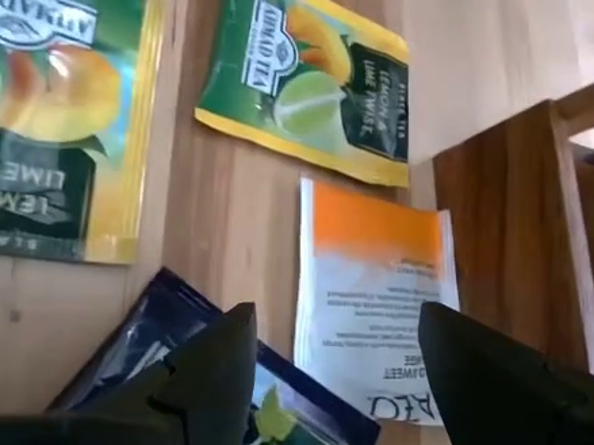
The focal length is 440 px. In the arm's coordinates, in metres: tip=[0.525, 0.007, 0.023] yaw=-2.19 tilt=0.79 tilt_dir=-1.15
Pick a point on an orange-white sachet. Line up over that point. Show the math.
Orange-white sachet: at (375, 305)
Spot straight below the gripper: (303, 329)
Offset right in the image ~ 0.027 m
Offset up in the image ~ 0.009 m
Image right, in the arm's axes = (cos(yaw), sin(yaw)) = (cos(-2.19), sin(-2.19)) = (-0.580, -0.814)
Image up, in the arm's axes = (-sin(yaw), cos(yaw)) = (0.814, -0.580)
Move = offset right * image right + offset up * image up = 0.027 * (-0.580, -0.814) + 0.009 * (0.814, -0.580) = (-0.008, -0.027) m
Goal = tip + move = (0.525, 0.007) + (-0.008, -0.027) = (0.517, -0.020) m
Length of the move = sqrt((-0.008)**2 + (-0.027)**2) = 0.028 m
Lined up to begin with (within 0.02 m)? 0.028 >= 0.02, so no
